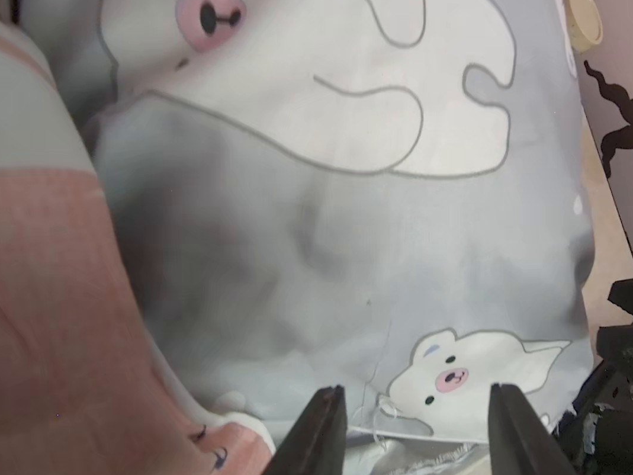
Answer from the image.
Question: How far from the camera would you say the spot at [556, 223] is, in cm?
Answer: 17.7cm

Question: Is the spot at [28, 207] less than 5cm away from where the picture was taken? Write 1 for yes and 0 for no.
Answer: 0

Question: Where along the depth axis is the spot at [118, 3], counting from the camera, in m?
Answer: 0.135m

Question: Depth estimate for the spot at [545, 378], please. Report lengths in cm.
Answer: 23.5cm

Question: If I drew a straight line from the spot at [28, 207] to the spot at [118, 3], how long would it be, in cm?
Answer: 6.8cm

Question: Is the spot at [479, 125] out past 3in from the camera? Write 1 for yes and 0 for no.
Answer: 1

